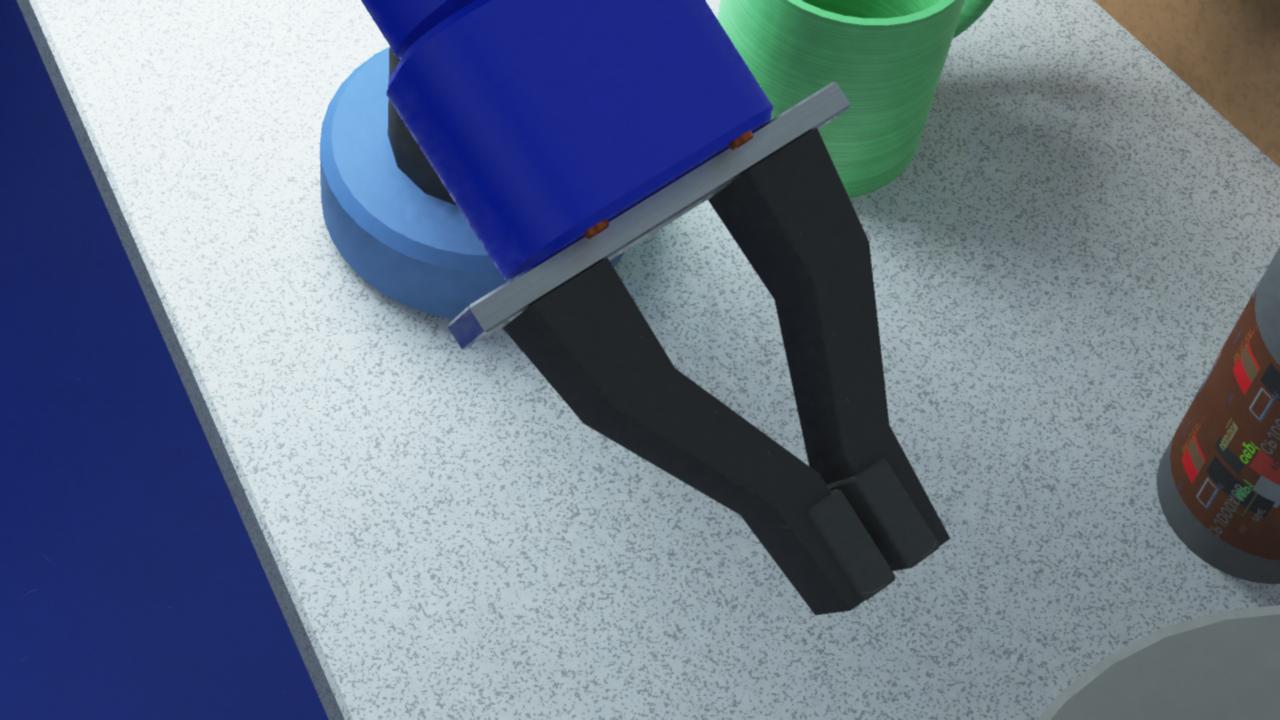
| closest between the point at (x=1277, y=628) and the point at (x=222, y=24) | point at (x=1277, y=628) |
| distance from camera to the point at (x=241, y=578) (cm) | 156.5 |
| shallower of the point at (x=592, y=37) and the point at (x=1214, y=371) | point at (x=592, y=37) |
| the point at (x=371, y=130) depth (from camera) (cm) | 72.4 |
| the point at (x=1037, y=122) depth estimate (cm) | 80.9 |
